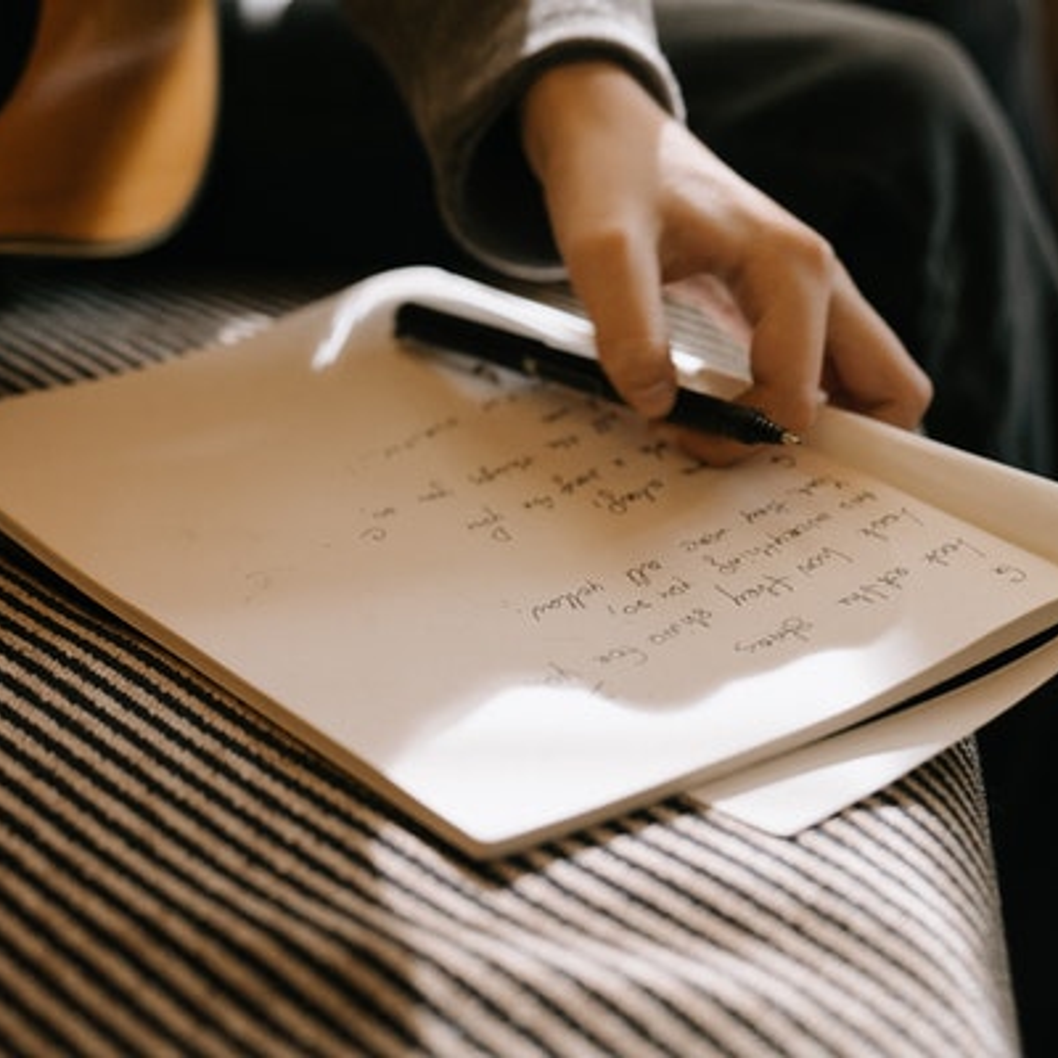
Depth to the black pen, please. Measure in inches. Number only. 30.9
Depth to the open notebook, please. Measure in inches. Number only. 28.3
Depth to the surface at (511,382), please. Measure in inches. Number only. 32.0
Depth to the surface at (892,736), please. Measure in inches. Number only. 26.5
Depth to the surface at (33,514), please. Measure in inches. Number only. 29.3
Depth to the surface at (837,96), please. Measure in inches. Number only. 34.5
